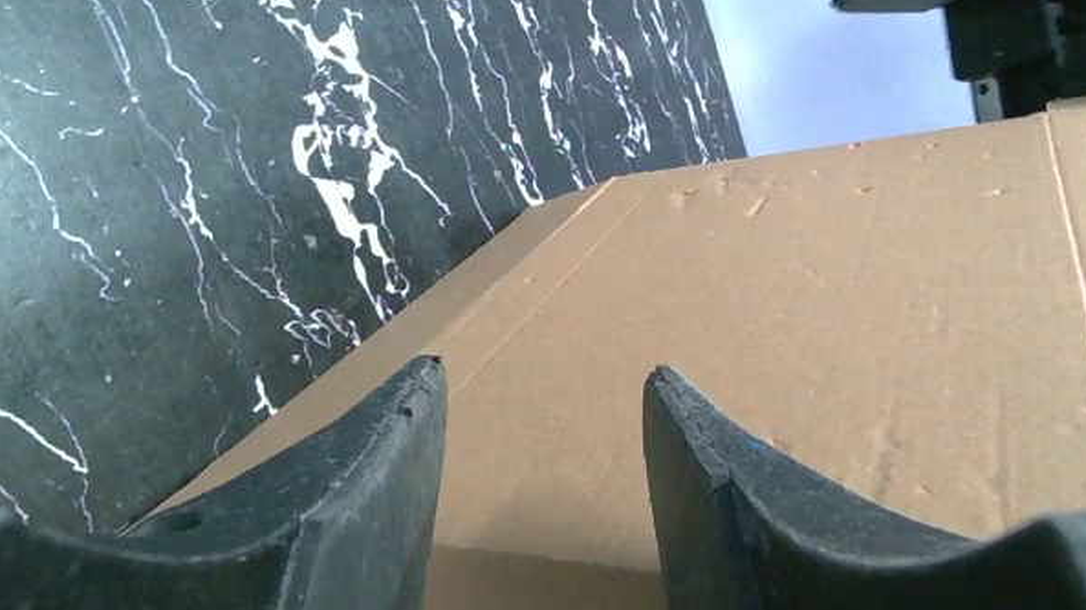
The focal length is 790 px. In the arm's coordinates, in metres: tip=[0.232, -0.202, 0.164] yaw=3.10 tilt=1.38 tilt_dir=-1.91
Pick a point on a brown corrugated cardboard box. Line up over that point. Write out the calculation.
Brown corrugated cardboard box: at (1006, 310)
Going straight down, the gripper lands at: (108, 436)
Error right in the picture ≈ 0.083 m
Error up in the picture ≈ 0.021 m
Picture right, in the arm's axes = (cos(yaw), sin(yaw)) = (cos(3.10), sin(3.10)) = (-0.999, 0.042)
Picture up, in the arm's axes = (-sin(yaw), cos(yaw)) = (-0.042, -0.999)
Move = error right × picture right + error up × picture up = 0.083 × (-0.999, 0.042) + 0.021 × (-0.042, -0.999) = (-0.084, -0.017) m
Target = tip + move = (0.232, -0.202) + (-0.084, -0.017) = (0.148, -0.219) m
Length of the move = √((-0.084)² + (-0.017)²) = 0.086 m
Already lined up (within 0.02 m)? 0.086 ≥ 0.02, so no
